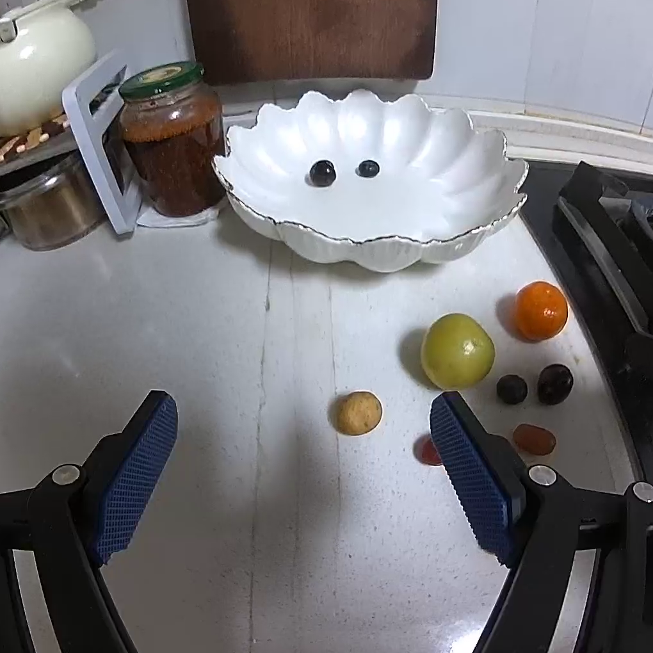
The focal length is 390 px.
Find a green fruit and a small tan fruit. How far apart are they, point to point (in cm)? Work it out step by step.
Green fruit: at (458, 350), depth ~ 21.7 cm
Small tan fruit: at (358, 412), depth ~ 21.8 cm
Offset in the image plane ~ 6.9 cm
Depth offset = 21.8 - 21.7 = 0.1 cm
Distance = sqrt(offset in the image plane**2 + depth offset**2) = sqrt(6.9**2 + 0.1**2) = 6.9 cm
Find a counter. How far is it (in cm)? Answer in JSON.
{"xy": [180, 344], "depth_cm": 28.5}
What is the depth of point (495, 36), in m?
0.37
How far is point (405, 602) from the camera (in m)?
0.16
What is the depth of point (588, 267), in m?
0.30
